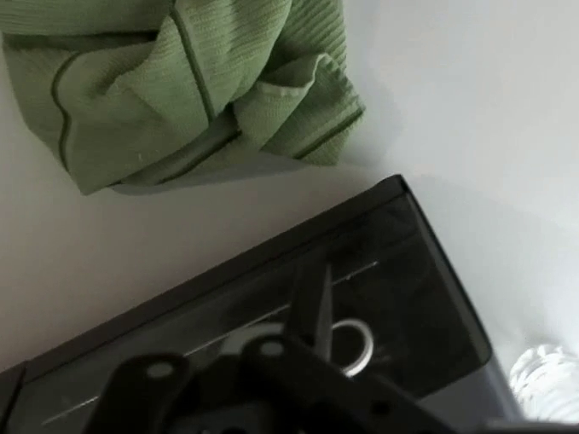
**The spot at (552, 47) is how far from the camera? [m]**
~0.406 meters

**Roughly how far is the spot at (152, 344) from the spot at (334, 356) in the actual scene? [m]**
~0.174 meters

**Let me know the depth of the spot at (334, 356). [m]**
~0.254 meters

